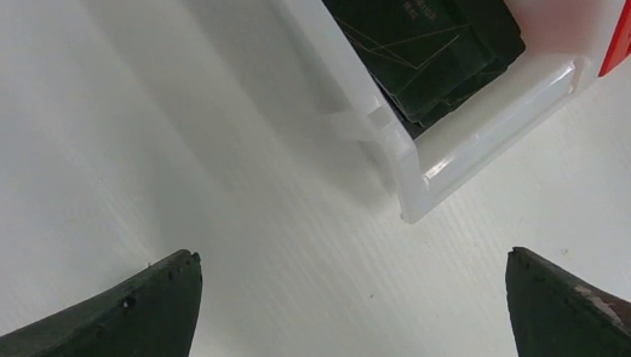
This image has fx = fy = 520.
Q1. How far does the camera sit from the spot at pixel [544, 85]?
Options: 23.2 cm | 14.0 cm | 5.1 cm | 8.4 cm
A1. 23.2 cm

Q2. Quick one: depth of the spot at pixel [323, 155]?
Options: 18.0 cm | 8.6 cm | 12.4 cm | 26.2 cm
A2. 26.2 cm

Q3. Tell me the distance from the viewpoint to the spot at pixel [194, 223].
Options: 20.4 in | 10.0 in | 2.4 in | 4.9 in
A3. 10.0 in

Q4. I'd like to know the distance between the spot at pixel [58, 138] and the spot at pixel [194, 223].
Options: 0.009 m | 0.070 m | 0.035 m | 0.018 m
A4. 0.070 m

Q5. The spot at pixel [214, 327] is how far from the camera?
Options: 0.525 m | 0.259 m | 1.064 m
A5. 0.259 m

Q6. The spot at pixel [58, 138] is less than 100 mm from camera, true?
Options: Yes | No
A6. No

